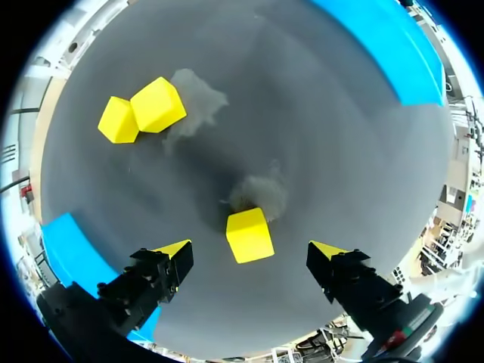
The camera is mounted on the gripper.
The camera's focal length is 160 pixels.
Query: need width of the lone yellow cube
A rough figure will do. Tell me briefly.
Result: About 0.03 metres.
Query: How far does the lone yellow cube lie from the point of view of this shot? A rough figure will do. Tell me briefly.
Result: It's about 0.11 metres away.
